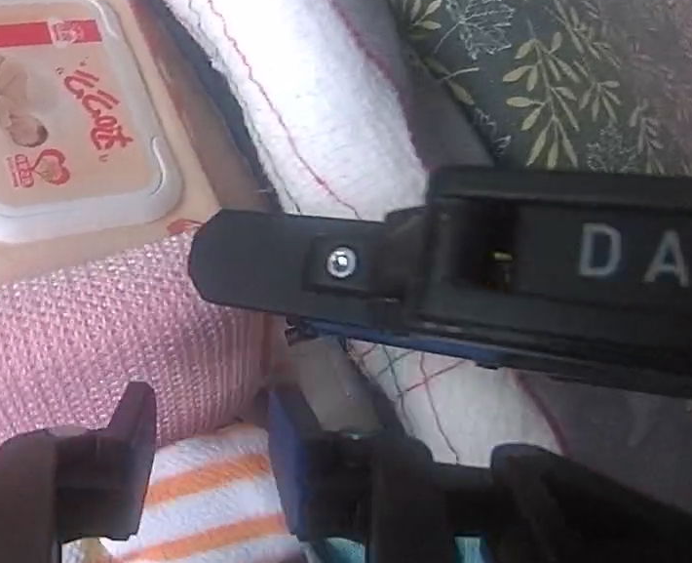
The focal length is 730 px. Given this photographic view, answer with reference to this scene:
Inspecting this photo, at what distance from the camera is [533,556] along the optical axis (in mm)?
78

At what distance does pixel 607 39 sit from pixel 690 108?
0.094m

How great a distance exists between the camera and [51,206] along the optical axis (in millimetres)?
212

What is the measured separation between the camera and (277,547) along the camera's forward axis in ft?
0.633

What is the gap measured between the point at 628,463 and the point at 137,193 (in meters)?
0.194

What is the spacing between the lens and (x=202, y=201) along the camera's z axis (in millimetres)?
244

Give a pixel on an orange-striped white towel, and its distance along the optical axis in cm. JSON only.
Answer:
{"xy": [208, 511], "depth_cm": 18.8}

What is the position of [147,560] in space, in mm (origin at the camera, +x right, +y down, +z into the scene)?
(-50, 74, 178)

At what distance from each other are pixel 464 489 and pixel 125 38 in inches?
9.25

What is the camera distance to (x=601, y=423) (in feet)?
0.800

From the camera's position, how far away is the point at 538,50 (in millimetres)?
304

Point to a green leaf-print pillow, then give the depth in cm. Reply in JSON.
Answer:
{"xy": [568, 33], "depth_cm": 31.6}

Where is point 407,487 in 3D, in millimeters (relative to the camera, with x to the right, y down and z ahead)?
(9, 26, 92)

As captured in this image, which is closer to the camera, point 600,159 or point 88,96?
point 88,96

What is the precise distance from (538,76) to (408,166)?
0.099 m

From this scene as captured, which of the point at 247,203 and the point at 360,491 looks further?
the point at 247,203

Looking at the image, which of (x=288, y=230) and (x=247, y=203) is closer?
(x=288, y=230)

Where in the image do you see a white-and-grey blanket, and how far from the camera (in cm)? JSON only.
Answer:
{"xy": [256, 23], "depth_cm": 25.5}

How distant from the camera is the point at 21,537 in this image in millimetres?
72

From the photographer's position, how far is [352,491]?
0.346 ft

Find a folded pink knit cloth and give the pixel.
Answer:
(76, 355)
